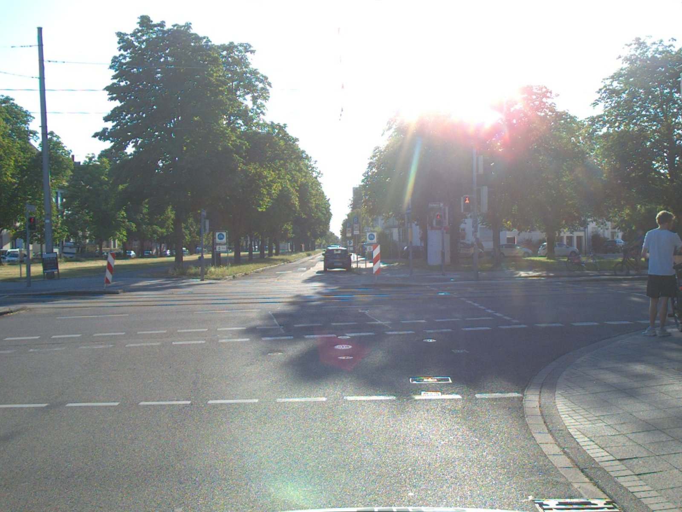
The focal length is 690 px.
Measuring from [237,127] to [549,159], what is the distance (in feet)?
74.0

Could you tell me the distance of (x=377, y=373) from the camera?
839cm

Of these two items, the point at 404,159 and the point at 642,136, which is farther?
the point at 404,159

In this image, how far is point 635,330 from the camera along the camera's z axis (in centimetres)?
1185

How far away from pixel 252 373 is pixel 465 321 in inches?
221

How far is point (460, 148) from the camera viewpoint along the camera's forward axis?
33.5 meters

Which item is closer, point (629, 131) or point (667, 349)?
point (667, 349)

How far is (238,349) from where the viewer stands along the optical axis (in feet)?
34.7

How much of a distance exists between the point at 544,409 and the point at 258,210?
1971 inches

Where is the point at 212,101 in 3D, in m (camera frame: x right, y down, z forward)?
(-6.80, -7.78, 36.68)

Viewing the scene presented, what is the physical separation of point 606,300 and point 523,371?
29.3ft

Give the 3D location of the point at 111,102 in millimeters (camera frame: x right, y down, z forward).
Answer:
(-12971, -8256, 39574)

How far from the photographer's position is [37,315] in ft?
51.6

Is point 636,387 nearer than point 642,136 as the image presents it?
Yes

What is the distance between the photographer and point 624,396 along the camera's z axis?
6709mm

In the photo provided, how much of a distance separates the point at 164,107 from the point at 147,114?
129 cm

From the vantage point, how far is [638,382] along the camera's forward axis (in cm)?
722

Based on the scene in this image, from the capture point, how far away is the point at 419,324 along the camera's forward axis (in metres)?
12.9

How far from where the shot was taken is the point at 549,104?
33.1 m

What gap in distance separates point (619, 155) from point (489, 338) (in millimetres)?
25633

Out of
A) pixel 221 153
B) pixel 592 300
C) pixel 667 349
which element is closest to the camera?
pixel 667 349

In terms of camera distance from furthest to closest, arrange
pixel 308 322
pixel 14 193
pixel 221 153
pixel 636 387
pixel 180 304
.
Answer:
1. pixel 14 193
2. pixel 221 153
3. pixel 180 304
4. pixel 308 322
5. pixel 636 387

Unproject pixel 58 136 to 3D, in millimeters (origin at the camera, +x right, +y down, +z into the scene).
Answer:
(-28100, -11334, 70008)
